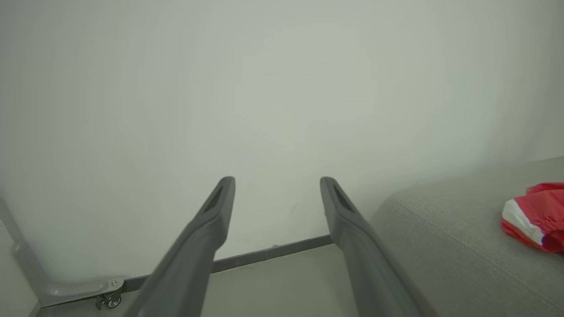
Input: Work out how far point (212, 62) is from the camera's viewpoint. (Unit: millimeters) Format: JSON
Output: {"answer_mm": 537}
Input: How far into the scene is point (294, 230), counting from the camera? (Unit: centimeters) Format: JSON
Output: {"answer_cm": 78.6}
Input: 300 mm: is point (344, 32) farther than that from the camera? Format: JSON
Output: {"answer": true}
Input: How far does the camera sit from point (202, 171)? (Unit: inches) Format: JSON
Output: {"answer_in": 24.3}
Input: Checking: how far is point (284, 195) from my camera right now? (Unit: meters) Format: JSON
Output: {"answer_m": 0.725}
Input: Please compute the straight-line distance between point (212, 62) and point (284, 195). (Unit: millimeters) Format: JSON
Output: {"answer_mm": 452}
